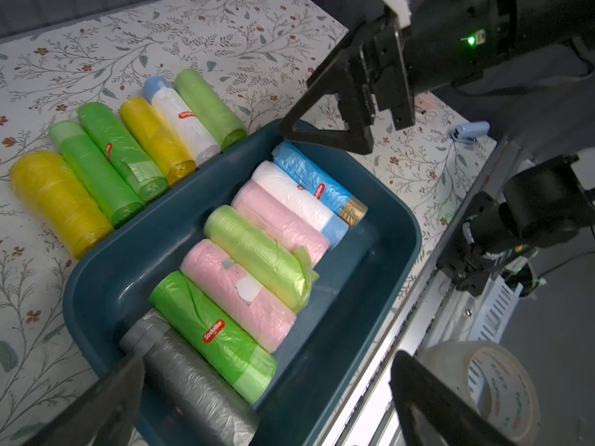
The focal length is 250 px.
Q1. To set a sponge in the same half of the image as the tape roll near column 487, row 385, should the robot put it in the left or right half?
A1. right

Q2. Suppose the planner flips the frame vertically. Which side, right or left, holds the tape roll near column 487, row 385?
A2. right

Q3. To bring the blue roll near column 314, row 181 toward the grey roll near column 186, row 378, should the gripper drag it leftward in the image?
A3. yes

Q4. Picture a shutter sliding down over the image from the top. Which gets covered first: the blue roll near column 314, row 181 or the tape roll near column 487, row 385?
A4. the blue roll

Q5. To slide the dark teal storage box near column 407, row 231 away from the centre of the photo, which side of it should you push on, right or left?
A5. left

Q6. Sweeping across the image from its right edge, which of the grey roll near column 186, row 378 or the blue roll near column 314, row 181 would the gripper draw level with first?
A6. the blue roll

